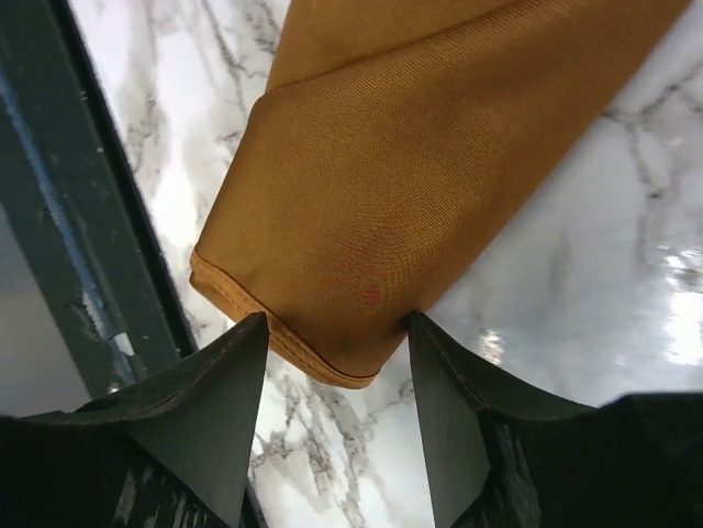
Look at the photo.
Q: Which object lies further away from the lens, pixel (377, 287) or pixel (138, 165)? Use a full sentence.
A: Of pixel (377, 287) and pixel (138, 165), the one farther from the camera is pixel (138, 165).
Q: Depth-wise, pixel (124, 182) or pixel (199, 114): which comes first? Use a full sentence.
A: Comparing how far pixel (124, 182) and pixel (199, 114) are from the camera, the nearer is pixel (199, 114).
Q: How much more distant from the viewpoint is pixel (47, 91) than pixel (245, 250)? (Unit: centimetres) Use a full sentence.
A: Behind pixel (245, 250), at a greater camera distance, sits pixel (47, 91), by 6.9 cm.
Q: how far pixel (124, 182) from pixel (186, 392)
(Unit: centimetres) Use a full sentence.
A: The Euclidean distance from pixel (124, 182) to pixel (186, 392) measures 17.2 cm.
